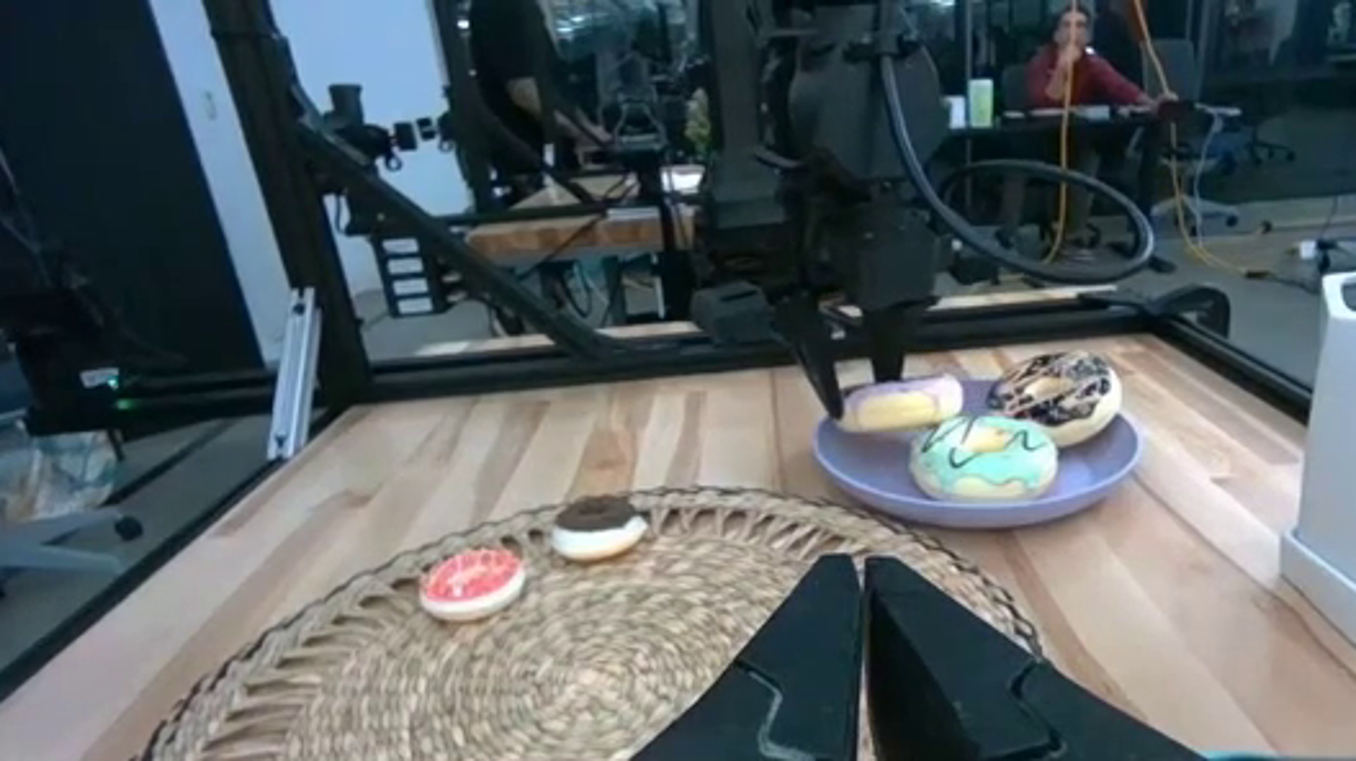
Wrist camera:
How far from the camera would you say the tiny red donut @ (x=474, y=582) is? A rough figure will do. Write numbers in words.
Four hundred seven millimetres
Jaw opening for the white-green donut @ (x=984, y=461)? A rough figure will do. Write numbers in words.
Eighty-one millimetres
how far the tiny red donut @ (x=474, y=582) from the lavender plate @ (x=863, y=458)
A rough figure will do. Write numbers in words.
Two hundred forty-three millimetres
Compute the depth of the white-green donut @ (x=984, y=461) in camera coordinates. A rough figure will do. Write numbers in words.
Four hundred sixty-seven millimetres
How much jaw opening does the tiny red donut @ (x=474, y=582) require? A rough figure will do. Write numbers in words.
Forty-seven millimetres
